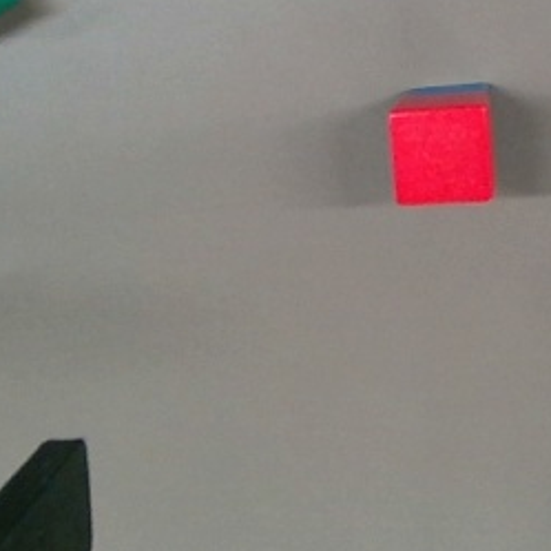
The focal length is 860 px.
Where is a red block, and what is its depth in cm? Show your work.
Pixel: (441, 129)
Endpoints: (393, 148), (492, 142)
Span in pixels = √((492 − 393)² + (148 − 142)²) = 99 px
Real span ≈ 4.9 cm
Distance from the camera = focal length × real span / span in pixels = 860 × 4.9 / 99 = 42.6 cm
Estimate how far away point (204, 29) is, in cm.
52.6
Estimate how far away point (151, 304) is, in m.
0.57
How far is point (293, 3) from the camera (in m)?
0.52
